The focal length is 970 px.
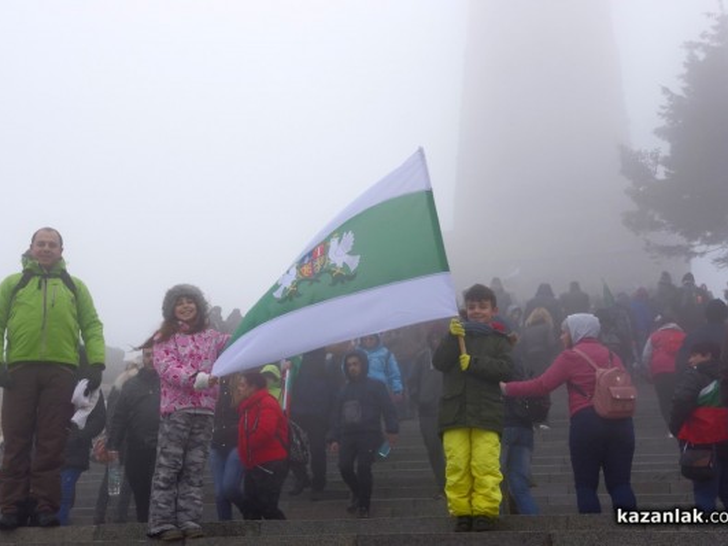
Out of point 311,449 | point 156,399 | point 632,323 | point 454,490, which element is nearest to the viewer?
point 454,490

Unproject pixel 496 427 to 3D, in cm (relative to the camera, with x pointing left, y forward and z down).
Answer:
(-77, 567, 90)

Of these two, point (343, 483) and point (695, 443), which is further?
point (343, 483)

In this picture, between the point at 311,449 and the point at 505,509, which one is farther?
the point at 311,449

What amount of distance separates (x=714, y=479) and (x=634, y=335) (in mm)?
8503

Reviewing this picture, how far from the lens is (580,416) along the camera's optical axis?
635 centimetres

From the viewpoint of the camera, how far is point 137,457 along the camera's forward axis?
7625 mm

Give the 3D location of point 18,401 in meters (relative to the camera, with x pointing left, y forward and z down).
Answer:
(2.25, 6.33, 0.84)

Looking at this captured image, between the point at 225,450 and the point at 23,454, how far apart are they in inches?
81.1

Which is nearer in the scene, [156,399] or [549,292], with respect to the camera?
[156,399]

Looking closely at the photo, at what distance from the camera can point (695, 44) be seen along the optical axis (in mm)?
31976

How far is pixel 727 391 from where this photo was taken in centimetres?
627

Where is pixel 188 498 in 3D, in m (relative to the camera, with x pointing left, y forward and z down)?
(1.08, 5.96, 1.38)

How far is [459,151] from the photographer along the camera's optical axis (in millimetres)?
42915

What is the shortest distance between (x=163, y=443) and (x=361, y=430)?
8.95ft

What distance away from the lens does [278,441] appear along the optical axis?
24.0 ft

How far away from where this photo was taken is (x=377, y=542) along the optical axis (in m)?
5.19

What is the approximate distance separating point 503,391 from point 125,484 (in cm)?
370

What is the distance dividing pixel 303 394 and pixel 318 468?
0.84m

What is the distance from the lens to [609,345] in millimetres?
9990

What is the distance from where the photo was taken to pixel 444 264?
5849 millimetres

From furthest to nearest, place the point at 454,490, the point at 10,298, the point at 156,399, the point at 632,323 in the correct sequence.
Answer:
the point at 632,323
the point at 156,399
the point at 10,298
the point at 454,490

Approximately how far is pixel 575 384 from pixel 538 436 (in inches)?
184
